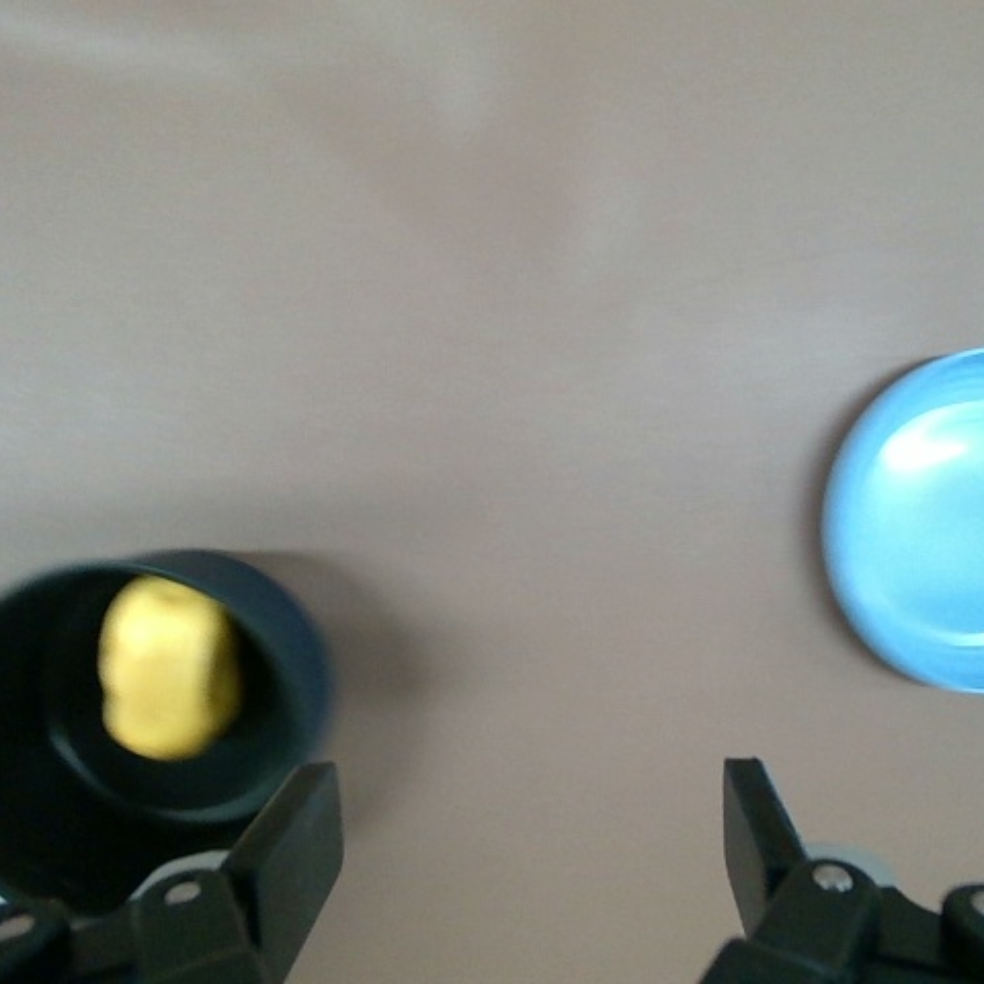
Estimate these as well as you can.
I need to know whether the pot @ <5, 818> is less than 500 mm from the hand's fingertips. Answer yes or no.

yes

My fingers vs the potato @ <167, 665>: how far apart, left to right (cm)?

19 cm left

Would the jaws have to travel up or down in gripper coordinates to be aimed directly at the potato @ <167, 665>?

down

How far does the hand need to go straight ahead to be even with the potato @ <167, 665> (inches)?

8 in

